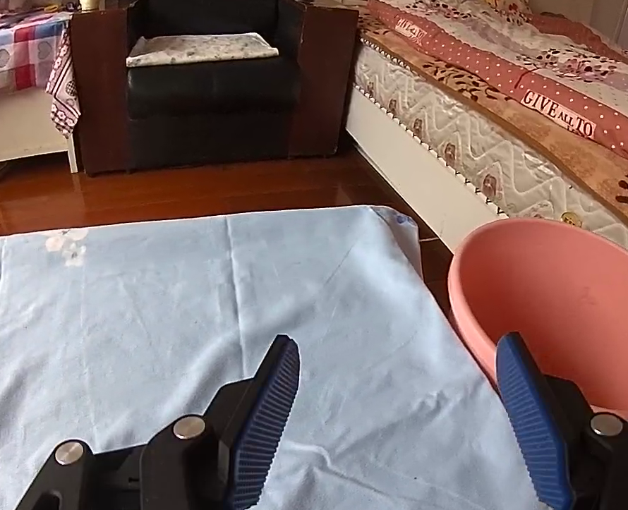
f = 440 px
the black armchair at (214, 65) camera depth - 120.4 cm
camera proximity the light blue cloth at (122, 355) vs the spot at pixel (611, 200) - The light blue cloth at (122, 355)
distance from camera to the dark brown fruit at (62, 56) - Dark brown fruit not visible
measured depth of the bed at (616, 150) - 59.4 cm
